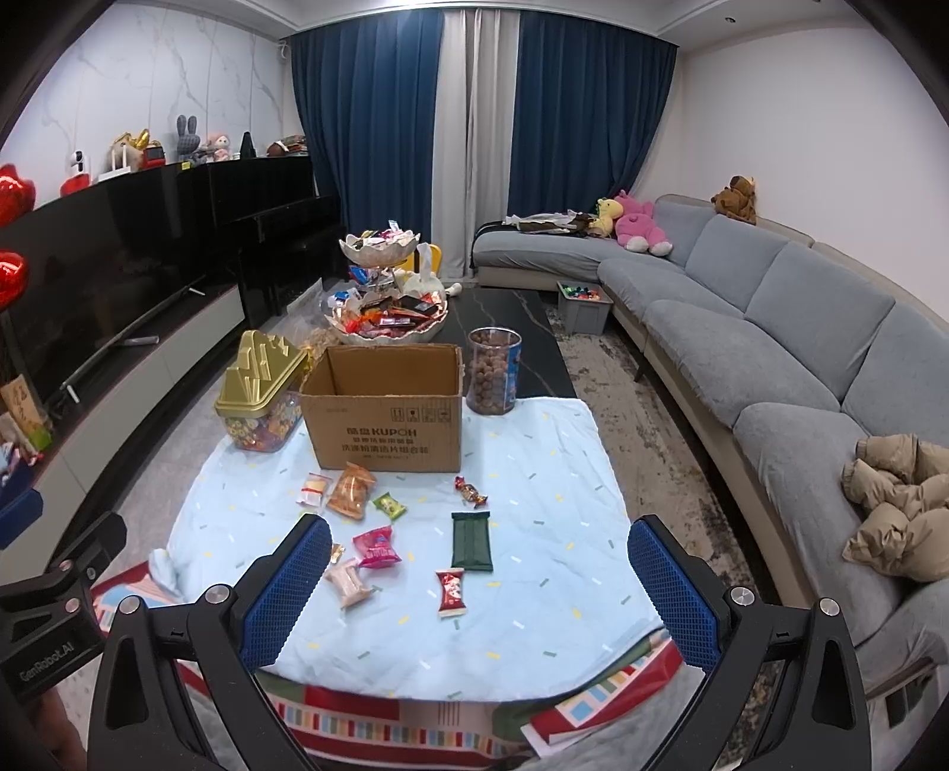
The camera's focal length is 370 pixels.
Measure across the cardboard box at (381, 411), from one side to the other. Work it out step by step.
Actual size ≈ 20.6 cm
Opposite edges: (381, 346), (381, 471)
Size in pixels = 471 − 346 = 125 px
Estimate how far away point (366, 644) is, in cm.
34.0
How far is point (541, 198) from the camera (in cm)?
248.5
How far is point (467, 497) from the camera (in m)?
0.525
